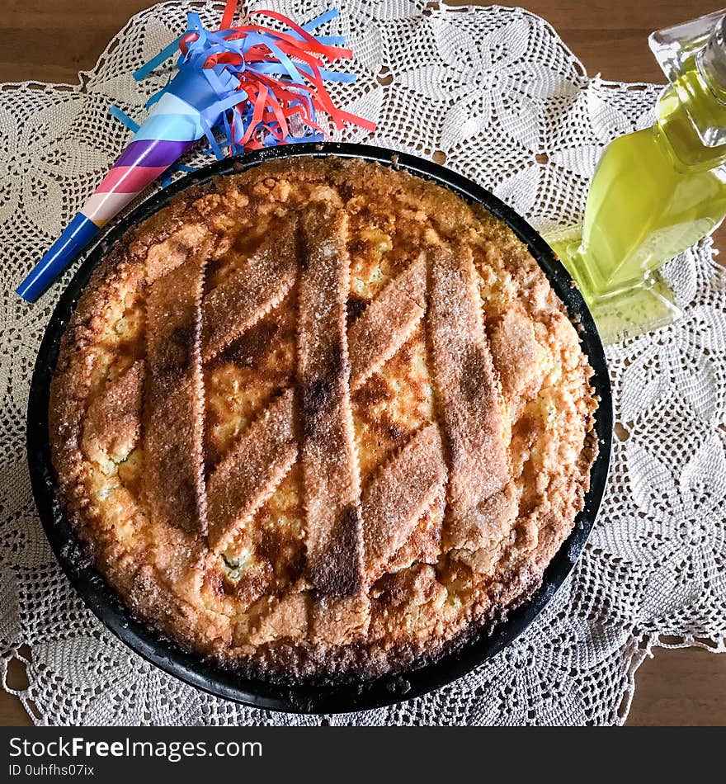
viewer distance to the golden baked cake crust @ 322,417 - 0.540 meters.
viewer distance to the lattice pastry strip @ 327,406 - 0.541 meters.
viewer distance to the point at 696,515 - 0.630 meters.
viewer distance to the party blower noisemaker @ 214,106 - 0.625 meters.
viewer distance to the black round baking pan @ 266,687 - 0.532 meters.
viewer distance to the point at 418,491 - 0.535 meters.
